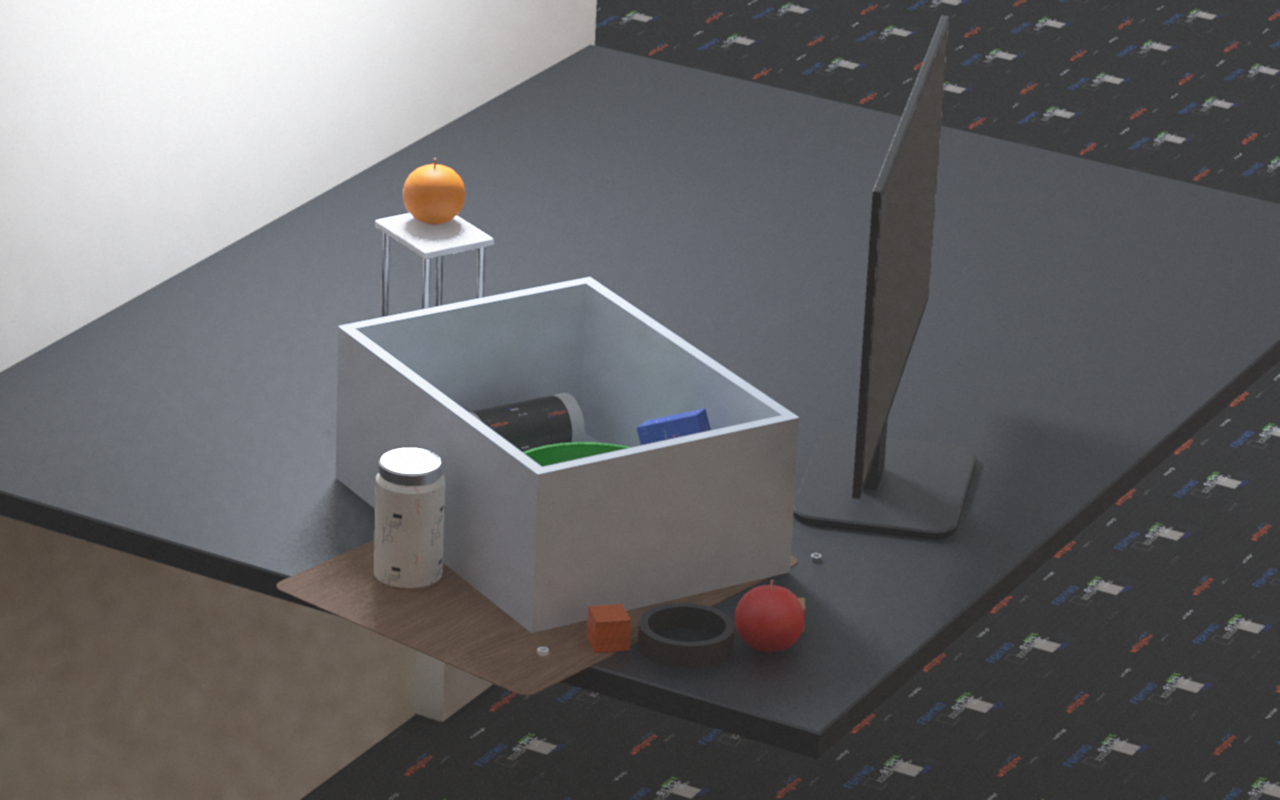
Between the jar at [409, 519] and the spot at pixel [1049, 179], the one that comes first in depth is the jar at [409, 519].
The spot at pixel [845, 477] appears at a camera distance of 5.04 m.
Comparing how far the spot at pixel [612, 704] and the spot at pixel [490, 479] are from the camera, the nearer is the spot at pixel [490, 479].
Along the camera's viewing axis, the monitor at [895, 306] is 4.89 m out.
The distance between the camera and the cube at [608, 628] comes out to 4.66 m.
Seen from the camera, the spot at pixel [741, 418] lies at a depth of 4.85 m.
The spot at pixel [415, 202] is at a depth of 5.13 m.
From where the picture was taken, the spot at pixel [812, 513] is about 4.96 m away.
